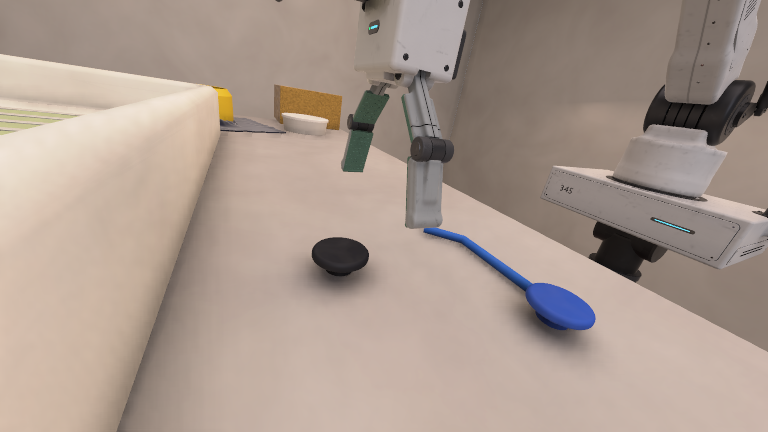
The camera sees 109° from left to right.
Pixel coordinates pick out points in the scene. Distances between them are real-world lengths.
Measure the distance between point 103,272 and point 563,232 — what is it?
7.461 ft

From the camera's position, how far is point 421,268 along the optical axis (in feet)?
1.025

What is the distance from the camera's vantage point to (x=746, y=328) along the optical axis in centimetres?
123.1

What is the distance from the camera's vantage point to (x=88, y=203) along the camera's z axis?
0.368 ft

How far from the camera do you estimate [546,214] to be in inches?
79.99

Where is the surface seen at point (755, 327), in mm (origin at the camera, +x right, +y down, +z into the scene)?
(1631, 489, 1209)

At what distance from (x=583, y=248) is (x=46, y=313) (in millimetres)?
2246

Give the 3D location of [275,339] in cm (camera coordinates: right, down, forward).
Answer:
(-7.7, 8.8, 19.5)

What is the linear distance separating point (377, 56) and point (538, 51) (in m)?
2.444

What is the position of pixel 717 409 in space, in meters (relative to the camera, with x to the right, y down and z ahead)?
(0.242, 0.141, 0.200)

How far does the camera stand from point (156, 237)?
19.6cm

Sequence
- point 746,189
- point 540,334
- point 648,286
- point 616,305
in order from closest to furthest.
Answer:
point 540,334, point 616,305, point 746,189, point 648,286

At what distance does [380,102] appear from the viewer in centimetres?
26.3

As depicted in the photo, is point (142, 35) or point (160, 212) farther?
point (142, 35)

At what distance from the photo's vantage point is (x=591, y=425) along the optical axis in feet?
0.570

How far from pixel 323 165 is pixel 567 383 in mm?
604

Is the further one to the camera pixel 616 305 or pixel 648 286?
pixel 648 286

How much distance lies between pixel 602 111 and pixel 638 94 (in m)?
0.178

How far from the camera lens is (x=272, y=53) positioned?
199.3 cm

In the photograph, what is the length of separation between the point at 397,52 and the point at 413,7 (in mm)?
26

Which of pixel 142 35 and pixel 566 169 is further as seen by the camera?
pixel 142 35

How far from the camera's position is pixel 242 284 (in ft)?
0.793

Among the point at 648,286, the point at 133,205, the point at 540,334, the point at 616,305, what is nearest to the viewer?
the point at 133,205
